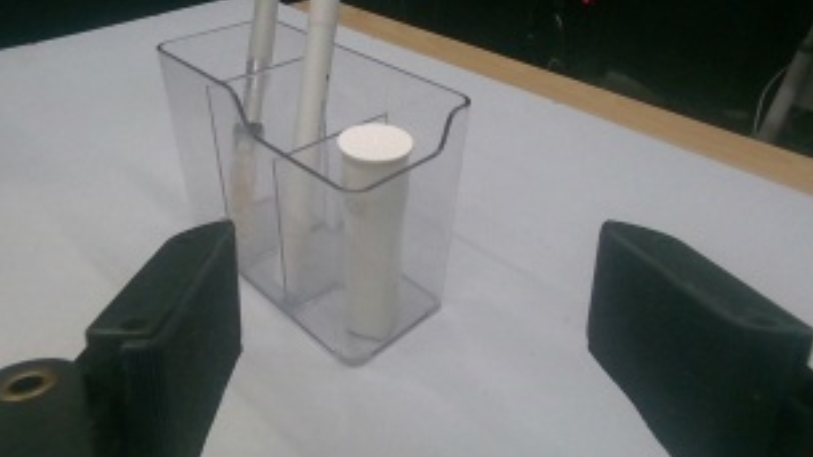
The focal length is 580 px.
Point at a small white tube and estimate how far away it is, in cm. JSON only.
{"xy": [375, 142], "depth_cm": 20.5}
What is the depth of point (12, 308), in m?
0.26
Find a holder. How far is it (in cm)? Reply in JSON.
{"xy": [284, 188], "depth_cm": 21.4}
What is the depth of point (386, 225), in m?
0.20
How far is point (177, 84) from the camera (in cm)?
24.5
